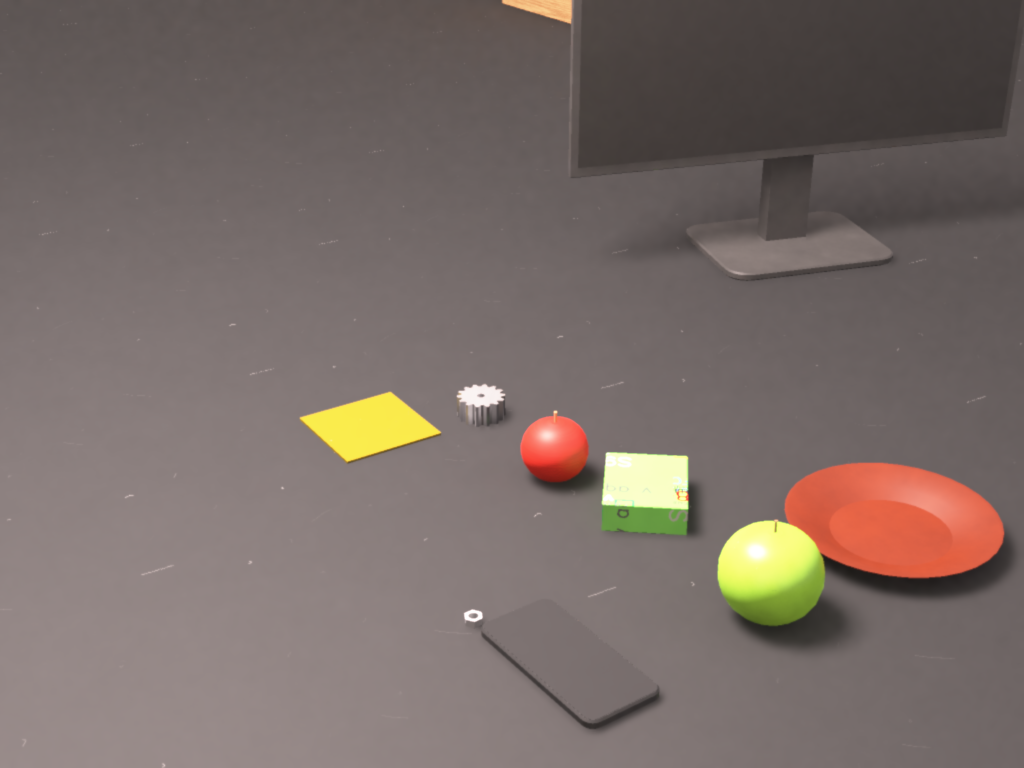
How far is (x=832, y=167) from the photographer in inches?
83.25

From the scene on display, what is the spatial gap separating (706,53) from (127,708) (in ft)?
3.318

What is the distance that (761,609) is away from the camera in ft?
3.637

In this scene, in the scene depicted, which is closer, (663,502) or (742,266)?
(663,502)

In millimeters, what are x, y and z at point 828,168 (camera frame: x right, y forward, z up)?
(454, 2111, 309)

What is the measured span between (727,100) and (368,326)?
49.9cm

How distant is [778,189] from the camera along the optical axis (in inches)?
71.05

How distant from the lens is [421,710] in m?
1.052

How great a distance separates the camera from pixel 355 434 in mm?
1407

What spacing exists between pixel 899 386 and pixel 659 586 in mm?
449

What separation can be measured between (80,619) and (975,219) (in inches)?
50.72

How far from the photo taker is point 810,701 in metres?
1.061

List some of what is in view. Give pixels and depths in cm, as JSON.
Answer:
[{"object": "monitor", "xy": [783, 102], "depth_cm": 174.3}, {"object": "plate", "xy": [895, 520], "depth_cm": 126.9}]

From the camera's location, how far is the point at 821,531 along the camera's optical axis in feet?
4.086

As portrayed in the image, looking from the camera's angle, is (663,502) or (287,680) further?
(663,502)

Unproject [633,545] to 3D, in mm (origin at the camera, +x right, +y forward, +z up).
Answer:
(102, 1241, -136)

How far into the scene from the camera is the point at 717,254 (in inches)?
70.60

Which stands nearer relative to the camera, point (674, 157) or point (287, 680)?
point (287, 680)
